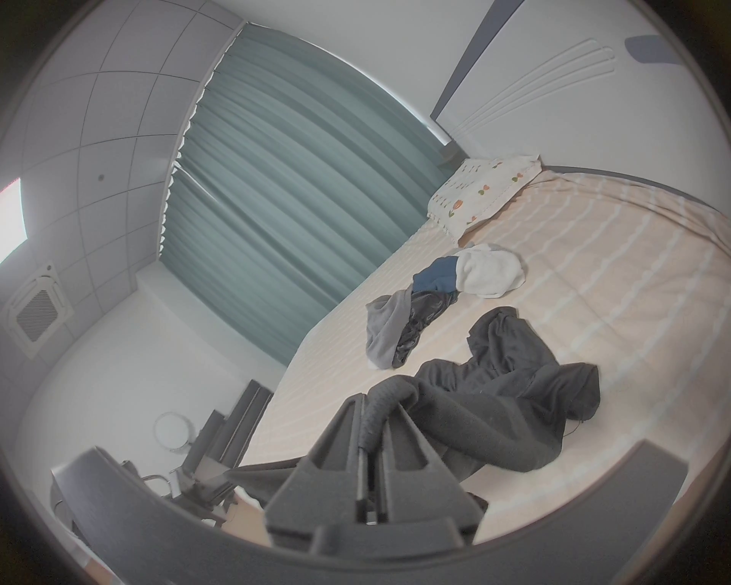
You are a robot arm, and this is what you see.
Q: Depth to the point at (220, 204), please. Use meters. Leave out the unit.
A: 1.665
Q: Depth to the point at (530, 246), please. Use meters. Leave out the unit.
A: 0.383
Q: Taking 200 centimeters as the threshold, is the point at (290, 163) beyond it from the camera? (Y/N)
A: N
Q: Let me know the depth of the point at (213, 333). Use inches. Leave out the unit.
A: 93.2
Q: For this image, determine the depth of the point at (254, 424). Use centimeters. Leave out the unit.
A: 203.6
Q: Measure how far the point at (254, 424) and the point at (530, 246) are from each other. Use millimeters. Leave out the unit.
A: 3037
